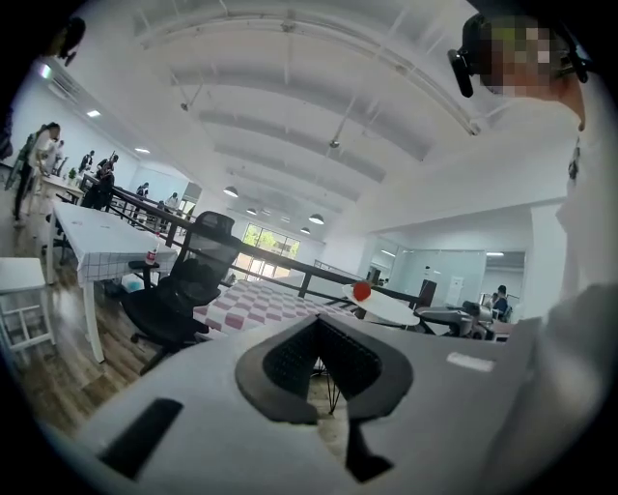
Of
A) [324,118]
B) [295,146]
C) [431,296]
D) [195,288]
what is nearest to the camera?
[195,288]

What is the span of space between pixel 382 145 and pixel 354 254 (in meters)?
3.23

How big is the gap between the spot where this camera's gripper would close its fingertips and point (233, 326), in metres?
0.72

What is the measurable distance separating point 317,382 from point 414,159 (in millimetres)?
4039

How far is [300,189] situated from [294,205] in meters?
1.28

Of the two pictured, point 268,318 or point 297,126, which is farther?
point 297,126

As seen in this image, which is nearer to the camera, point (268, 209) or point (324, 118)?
point (324, 118)

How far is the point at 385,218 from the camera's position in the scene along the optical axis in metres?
3.49

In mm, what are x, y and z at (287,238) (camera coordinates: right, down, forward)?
(-1224, -408, 6928)

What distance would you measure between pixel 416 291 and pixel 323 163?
4870 millimetres

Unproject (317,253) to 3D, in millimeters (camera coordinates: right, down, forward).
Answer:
(214, 339, 7072)

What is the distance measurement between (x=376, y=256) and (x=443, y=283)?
233.0 centimetres

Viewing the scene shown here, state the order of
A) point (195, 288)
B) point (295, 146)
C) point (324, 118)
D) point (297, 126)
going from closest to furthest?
point (195, 288)
point (324, 118)
point (297, 126)
point (295, 146)

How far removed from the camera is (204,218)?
3.498 ft

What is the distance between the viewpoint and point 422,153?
2.34 metres

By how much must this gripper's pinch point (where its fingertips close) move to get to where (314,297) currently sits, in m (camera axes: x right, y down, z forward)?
(0.008, 0.477, 1.377)

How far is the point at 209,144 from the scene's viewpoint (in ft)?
12.76

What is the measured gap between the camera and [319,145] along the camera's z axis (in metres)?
3.52

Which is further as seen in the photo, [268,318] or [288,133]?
[288,133]

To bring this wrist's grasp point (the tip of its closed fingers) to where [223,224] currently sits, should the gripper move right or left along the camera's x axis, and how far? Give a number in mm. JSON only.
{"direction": "left", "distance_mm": 762}

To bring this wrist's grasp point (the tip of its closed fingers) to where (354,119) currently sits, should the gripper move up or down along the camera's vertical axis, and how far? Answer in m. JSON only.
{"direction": "up", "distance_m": 2.428}

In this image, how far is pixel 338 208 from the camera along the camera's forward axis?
6.17 m

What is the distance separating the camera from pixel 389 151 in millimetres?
2804

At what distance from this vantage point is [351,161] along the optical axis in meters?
3.73

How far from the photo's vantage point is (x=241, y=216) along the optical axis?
22.079 feet

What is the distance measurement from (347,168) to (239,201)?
522.7 cm

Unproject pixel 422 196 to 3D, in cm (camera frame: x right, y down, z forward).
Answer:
(222.9, -102.0, 248.6)
